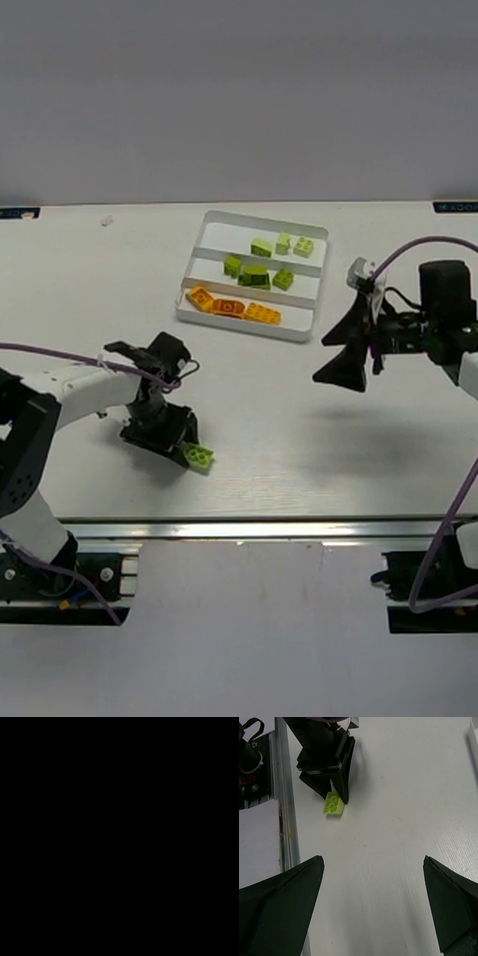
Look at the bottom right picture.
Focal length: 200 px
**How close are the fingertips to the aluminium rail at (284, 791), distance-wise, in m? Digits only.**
0.401

